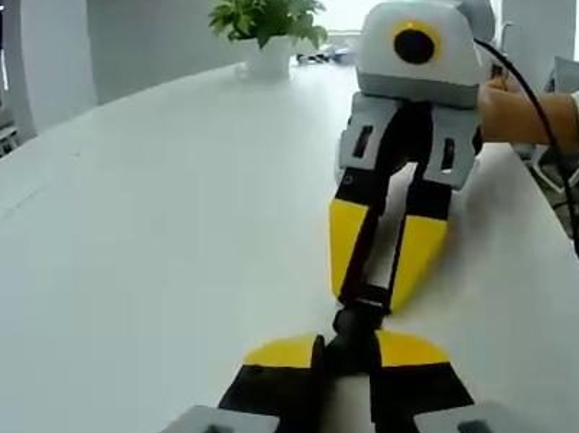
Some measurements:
Query: please estimate depth for the spot at (132, 256)
(in centimetres) Digits only.
Result: 19.8
Query: What is the true 3D distance from the spot at (136, 113) to the spot at (132, 256)? (in centimetres) Digits only.
Result: 59.5
Query: How far is it from the spot at (355, 306) over to the spot at (490, 111)? (in centimetres) Digits only.
Result: 19.7
Query: Out of the spot at (471, 386) and the spot at (136, 113), which one is the farther away?
Result: spot at (136, 113)
Query: How far are the spot at (542, 130) and the spot at (471, 386) from each other? (in centimetres) Digits only.
Result: 26.1
Query: Would the spot at (542, 130) be farther from the viewpoint than the spot at (355, 306)?
Result: yes
Query: From where this photo was taken, how far away is the spot at (490, 111)? (in centimetres) Digits only.
Result: 20.4
